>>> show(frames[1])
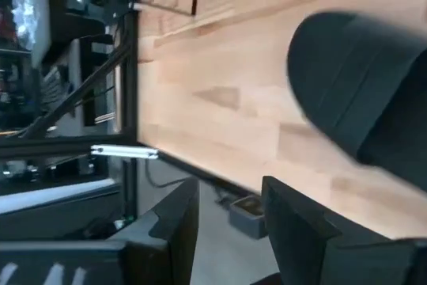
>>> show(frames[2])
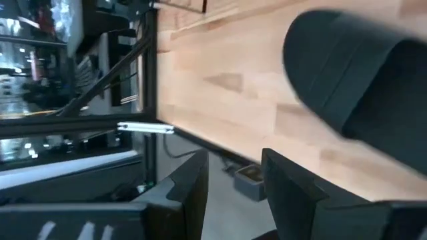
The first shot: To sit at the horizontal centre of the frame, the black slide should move left.
